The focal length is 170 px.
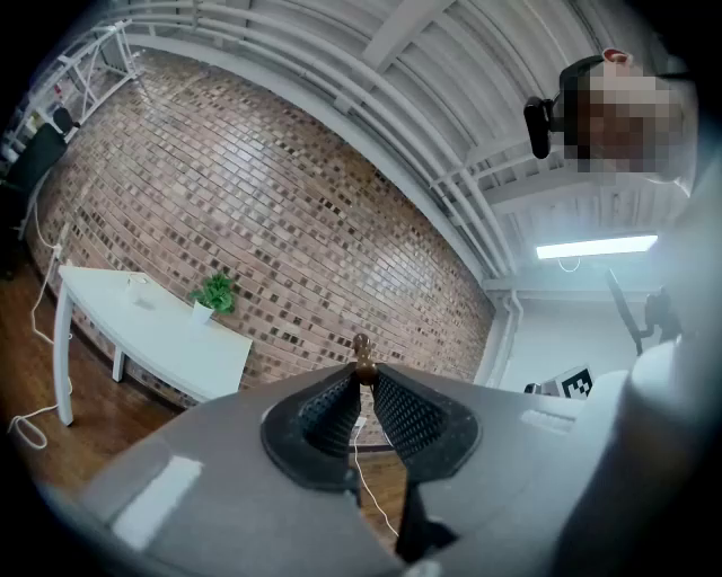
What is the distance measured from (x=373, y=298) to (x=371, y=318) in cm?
15.9

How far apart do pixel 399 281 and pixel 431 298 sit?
1.496 feet

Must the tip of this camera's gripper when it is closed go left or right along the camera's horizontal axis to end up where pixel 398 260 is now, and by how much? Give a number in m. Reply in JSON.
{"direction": "right", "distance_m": 0.296}

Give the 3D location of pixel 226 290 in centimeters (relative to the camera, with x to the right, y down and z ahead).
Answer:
(-73.4, 3.1, 76.9)

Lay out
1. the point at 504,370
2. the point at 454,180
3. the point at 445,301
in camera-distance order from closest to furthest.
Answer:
the point at 454,180 < the point at 445,301 < the point at 504,370

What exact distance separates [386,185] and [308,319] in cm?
126.8

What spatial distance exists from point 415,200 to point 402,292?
919 mm

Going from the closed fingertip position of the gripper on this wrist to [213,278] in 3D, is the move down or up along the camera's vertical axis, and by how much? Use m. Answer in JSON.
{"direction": "up", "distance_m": 0.082}

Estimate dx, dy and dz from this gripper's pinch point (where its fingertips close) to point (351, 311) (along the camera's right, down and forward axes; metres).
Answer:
(-0.093, 0.143, 1.104)

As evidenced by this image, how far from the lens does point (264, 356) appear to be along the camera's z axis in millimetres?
929

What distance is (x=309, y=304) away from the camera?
107.0 centimetres

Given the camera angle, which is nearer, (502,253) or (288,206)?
(288,206)

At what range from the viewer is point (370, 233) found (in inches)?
50.67

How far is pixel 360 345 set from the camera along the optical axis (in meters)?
0.11

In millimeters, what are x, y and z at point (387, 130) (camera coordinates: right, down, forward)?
(193, -1228, 1070)

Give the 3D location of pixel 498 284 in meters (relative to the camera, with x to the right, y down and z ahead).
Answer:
(1.875, 0.002, 2.008)

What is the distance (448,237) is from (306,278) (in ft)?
5.22

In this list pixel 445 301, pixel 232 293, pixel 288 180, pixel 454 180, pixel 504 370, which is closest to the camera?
pixel 232 293

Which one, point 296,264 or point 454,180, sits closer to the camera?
point 296,264

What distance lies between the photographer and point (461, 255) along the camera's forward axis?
1923mm

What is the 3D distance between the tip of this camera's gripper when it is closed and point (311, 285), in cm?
102.7

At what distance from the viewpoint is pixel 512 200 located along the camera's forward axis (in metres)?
1.16

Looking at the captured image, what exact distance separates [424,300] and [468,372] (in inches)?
63.43

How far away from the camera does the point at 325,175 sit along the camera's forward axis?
110.0 centimetres

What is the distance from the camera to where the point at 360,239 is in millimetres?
1246

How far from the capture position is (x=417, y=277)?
1537 mm
